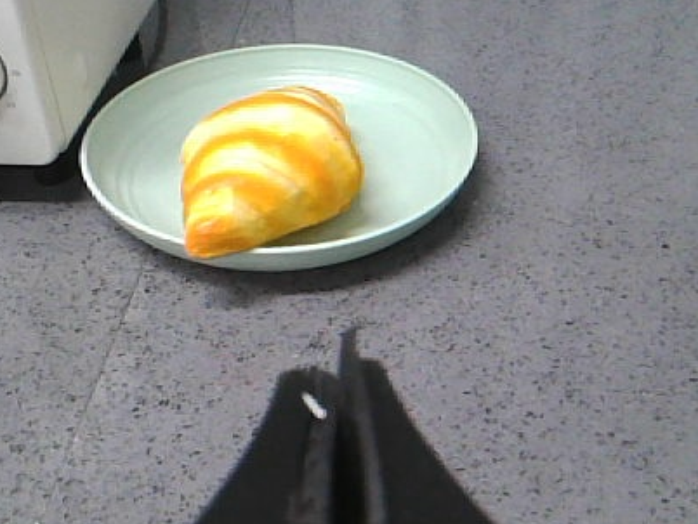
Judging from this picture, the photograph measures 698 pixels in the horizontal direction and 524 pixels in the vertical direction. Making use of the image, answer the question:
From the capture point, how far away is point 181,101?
1.549ft

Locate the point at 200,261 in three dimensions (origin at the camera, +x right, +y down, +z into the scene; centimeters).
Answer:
(-6.3, 0.0, 36.3)

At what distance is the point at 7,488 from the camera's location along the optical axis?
0.976ft

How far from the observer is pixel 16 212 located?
0.419 metres

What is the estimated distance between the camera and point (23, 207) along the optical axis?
42.2 cm

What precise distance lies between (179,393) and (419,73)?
23.1 centimetres

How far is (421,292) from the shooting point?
37.3 cm

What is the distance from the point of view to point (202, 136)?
369 mm

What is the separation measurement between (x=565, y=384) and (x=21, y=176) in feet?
0.957

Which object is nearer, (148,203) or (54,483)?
(54,483)

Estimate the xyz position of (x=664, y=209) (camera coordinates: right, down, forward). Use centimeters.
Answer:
(15.1, -2.6, 41.7)

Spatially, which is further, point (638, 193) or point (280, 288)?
point (638, 193)

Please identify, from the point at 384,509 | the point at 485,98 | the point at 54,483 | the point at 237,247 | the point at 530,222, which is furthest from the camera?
the point at 485,98

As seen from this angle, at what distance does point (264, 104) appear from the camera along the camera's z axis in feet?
1.212

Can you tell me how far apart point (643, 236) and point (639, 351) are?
0.075m

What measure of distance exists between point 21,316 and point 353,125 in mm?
202

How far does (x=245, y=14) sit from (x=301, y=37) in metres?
0.056

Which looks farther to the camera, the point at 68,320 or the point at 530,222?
the point at 530,222

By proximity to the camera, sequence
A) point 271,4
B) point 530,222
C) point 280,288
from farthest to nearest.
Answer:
point 271,4 > point 530,222 > point 280,288

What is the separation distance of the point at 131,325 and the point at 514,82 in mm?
284

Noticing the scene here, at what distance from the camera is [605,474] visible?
30.1 centimetres

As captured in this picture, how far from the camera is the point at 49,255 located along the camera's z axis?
15.50 inches

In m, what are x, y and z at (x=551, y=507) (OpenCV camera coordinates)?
(0.066, 0.080, 0.292)
